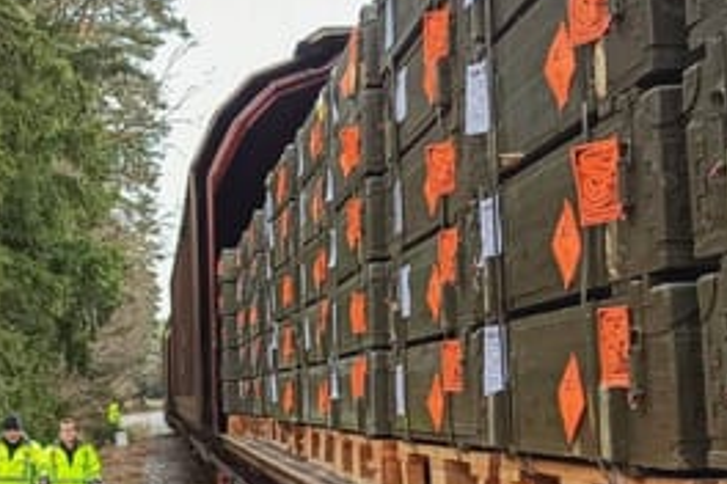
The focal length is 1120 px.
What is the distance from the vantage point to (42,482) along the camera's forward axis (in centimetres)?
1359

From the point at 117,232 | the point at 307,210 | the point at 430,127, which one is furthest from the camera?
the point at 117,232

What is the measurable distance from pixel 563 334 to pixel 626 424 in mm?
521

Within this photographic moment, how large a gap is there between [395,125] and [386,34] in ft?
1.84

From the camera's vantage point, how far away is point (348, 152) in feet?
23.4

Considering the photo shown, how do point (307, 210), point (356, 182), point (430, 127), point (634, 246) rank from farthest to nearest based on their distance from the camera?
1. point (307, 210)
2. point (356, 182)
3. point (430, 127)
4. point (634, 246)

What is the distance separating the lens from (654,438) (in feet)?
9.22

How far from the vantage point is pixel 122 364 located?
143ft

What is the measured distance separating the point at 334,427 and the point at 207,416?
9.97 metres

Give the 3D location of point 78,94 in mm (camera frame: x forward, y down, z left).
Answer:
(17750, -2262, 4374)

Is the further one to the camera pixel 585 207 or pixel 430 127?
pixel 430 127

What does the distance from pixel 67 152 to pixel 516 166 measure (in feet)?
49.2

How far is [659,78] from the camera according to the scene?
2.82 metres

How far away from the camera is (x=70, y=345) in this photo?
18.6 meters

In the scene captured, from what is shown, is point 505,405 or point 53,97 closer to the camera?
point 505,405

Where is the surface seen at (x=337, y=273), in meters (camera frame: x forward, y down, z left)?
(7.47, 0.21, 0.17)

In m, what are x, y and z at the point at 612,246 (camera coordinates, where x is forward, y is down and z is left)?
(3.01, 0.01, -0.68)

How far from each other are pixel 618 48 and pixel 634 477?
3.76 ft

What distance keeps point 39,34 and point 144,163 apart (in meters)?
13.3

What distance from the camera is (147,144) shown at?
97.8 ft

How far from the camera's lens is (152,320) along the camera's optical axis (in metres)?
56.7

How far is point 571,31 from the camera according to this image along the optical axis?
3212mm

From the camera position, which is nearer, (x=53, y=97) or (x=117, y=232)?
(x=53, y=97)
